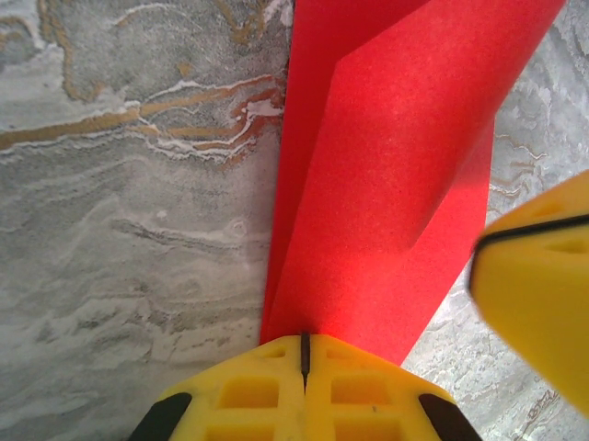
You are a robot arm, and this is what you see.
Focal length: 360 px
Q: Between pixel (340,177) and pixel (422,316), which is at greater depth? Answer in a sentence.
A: I think pixel (422,316).
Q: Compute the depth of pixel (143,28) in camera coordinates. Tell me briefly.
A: About 65 mm from the camera.
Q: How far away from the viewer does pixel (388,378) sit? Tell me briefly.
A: Somewhere near 68 mm.
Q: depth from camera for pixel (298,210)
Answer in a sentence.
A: The camera is 83 mm from pixel (298,210).
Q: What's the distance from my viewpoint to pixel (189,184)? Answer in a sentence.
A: It's roughly 73 mm from the lens.
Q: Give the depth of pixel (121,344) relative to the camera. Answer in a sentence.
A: It's 70 mm away.
